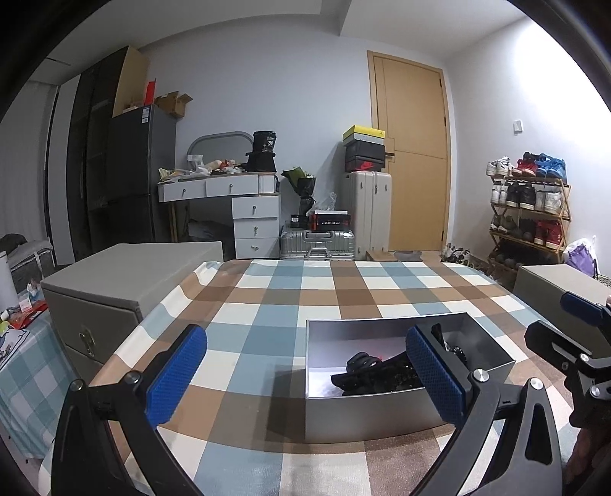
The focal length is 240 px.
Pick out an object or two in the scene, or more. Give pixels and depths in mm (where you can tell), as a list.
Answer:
- shoe rack (529, 213)
- open grey box (367, 416): 133 mm
- wooden door (411, 160): 2007 mm
- white dressing table (256, 217): 1644 mm

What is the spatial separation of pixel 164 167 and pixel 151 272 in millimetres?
1801

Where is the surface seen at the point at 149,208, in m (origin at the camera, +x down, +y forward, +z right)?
(-0.414, 1.515, -1.222)

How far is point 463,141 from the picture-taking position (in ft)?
5.861

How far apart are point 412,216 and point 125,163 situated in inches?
106.74

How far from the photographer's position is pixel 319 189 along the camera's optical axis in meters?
2.057

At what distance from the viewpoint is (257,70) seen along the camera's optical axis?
1650 mm

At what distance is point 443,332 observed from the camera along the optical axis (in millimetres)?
223

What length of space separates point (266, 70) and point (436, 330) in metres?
2.425

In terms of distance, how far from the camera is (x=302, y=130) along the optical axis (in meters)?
1.876

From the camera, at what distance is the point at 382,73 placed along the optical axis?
170.0 cm

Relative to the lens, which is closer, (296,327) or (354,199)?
(296,327)

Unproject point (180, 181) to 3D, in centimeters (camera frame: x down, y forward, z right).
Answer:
(-60.5, 152.4, -95.2)

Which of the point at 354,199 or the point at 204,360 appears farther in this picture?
the point at 354,199

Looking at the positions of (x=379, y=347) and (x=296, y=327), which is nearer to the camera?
(x=379, y=347)

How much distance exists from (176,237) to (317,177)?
52.94 inches

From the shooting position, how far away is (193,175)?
1525 millimetres

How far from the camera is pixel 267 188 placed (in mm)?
1623
